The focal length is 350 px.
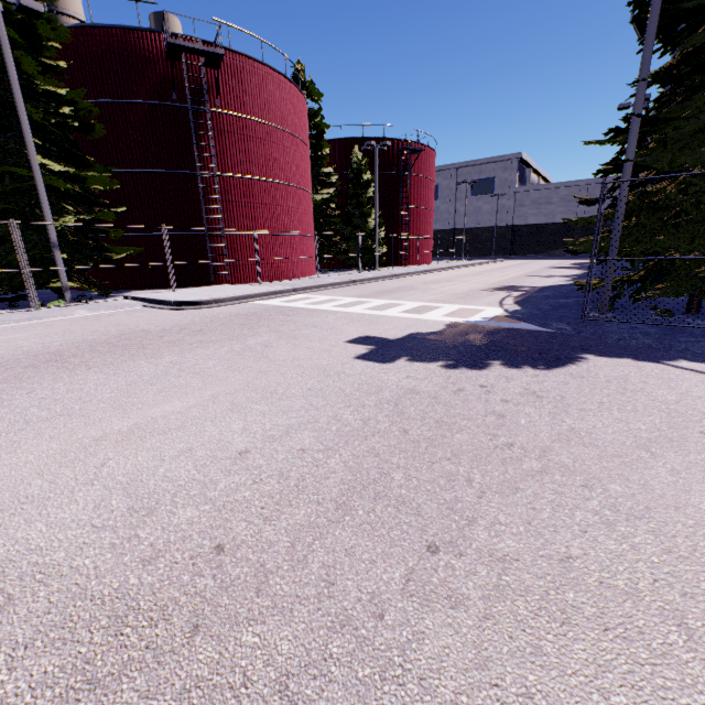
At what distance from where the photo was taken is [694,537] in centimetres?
240

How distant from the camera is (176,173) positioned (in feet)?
61.3

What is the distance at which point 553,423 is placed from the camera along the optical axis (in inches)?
156

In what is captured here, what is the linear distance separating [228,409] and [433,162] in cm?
4244

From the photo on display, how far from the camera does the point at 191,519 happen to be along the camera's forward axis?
268 centimetres

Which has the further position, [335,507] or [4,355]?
[4,355]

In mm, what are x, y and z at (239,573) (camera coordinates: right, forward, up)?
(-710, 2217, -1389)

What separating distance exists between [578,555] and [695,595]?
0.56m

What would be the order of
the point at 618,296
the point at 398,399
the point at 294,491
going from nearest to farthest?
the point at 294,491 → the point at 398,399 → the point at 618,296

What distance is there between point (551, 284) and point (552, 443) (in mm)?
16348

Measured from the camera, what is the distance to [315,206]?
104 feet

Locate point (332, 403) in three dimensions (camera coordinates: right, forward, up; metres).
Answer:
(-0.27, 4.64, -0.67)

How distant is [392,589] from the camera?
2082mm

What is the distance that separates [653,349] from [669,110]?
241 inches

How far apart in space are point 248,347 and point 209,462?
4354 mm

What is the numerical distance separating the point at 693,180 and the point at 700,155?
0.66 m

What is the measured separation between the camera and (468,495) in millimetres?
2861

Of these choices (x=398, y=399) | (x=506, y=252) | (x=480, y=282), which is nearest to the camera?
(x=398, y=399)

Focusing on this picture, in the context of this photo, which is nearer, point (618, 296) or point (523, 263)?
point (618, 296)

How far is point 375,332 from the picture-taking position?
861 cm

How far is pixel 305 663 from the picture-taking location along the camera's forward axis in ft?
5.65

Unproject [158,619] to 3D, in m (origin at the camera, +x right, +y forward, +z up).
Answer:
(-1.08, 1.95, -1.48)

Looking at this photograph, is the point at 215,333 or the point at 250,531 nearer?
the point at 250,531
